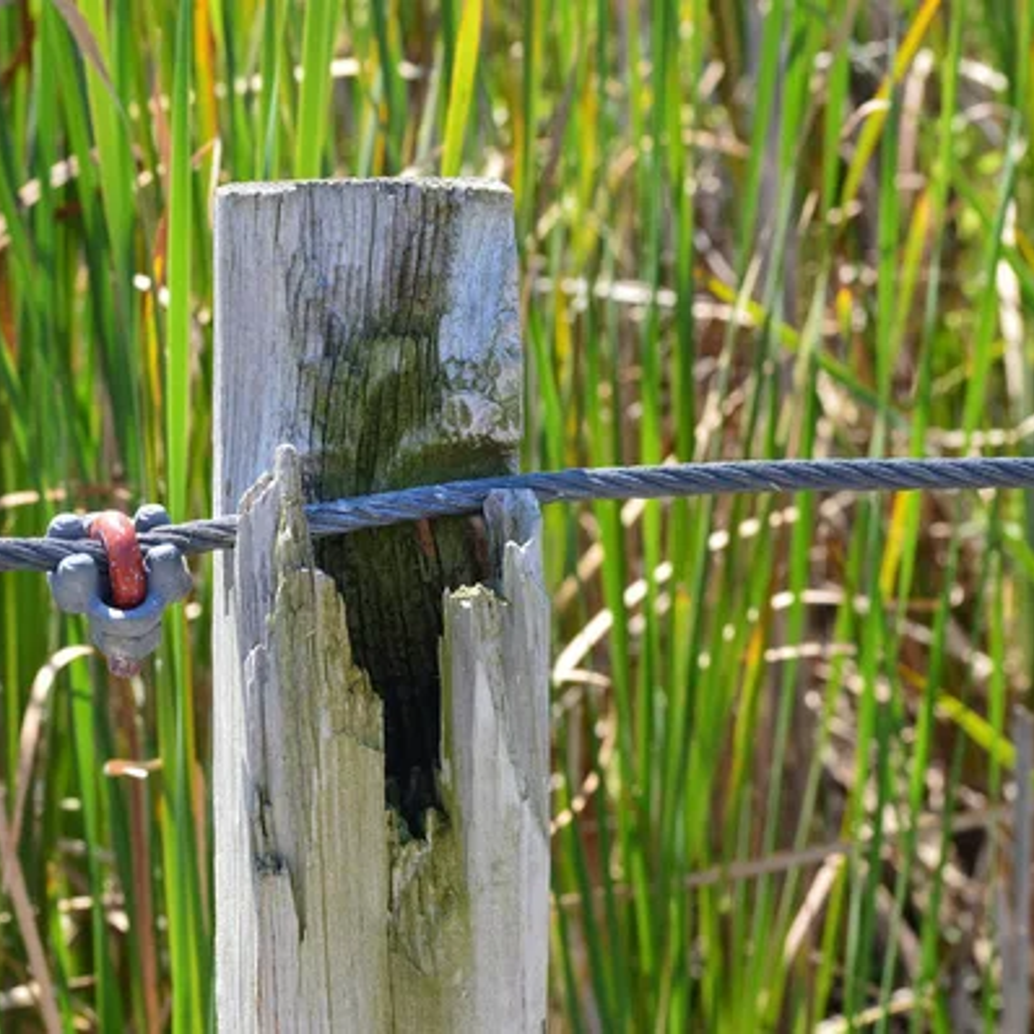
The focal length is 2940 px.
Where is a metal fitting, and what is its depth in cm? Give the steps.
Location: (97, 591)
Edge pixels: (92, 515), (141, 663)
Size in the image = √((141 - 92)² + (663 - 515)²) = 156 px
Actual size ≈ 8.4 cm
Distance = focal length × actual size / size in the image = 2940 × 8.4 / 156 = 158.3 cm
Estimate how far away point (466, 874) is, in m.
1.550
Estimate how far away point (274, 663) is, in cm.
153.0
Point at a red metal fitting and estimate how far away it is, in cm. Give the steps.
Location: (120, 557)
Edge pixels: (105, 510), (133, 606)
Size in the image = √((133 - 105)² + (606 - 510)²) = 100 px
Actual size ≈ 5.4 cm
Distance = focal length × actual size / size in the image = 2940 × 5.4 / 100 = 158.8 cm
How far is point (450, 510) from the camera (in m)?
1.583
